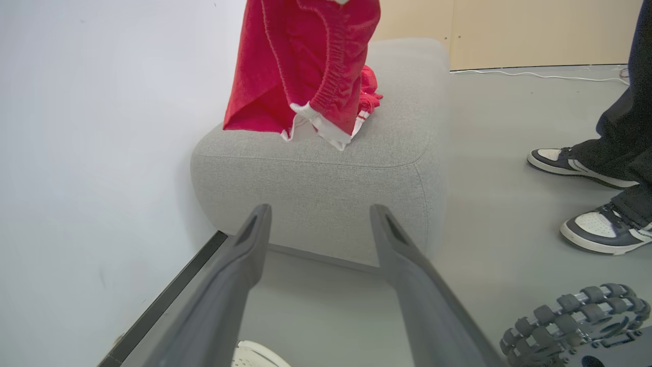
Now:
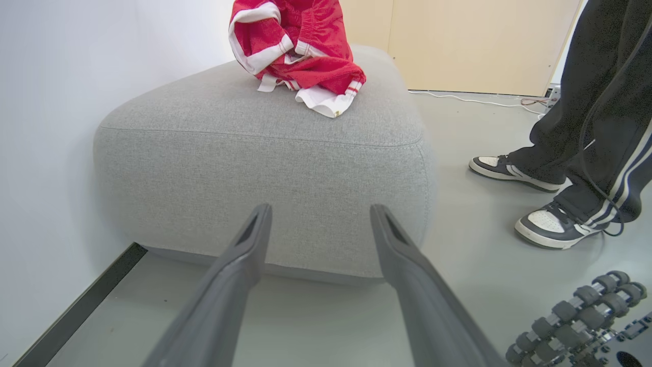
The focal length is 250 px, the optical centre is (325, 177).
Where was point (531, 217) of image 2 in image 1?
[578, 219]
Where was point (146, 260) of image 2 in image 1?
[229, 241]
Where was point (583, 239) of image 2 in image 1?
[644, 245]
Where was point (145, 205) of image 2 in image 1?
[224, 206]
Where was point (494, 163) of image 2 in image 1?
[554, 157]
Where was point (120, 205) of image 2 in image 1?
[209, 205]
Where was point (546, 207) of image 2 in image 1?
[600, 209]
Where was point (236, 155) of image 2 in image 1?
[277, 175]
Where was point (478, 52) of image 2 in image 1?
[560, 19]
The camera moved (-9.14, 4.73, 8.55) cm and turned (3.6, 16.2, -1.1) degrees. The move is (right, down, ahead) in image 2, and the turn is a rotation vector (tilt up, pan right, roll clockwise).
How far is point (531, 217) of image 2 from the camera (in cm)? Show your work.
Same point in image 1: (578, 219)
Lens distortion: too large to triangulate
Estimated depth ≈ 58.2 cm
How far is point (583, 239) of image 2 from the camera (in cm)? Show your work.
Same point in image 1: (644, 245)
Lens distortion: too large to triangulate
Estimated depth ≈ 58.7 cm
